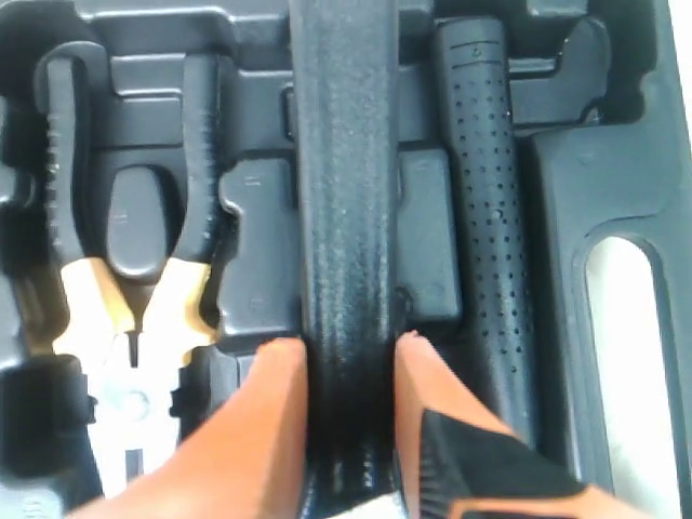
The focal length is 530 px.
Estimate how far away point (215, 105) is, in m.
0.160
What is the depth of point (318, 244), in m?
0.103
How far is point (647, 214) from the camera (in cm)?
14.9
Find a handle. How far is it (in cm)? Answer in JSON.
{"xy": [346, 205], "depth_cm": 10.2}
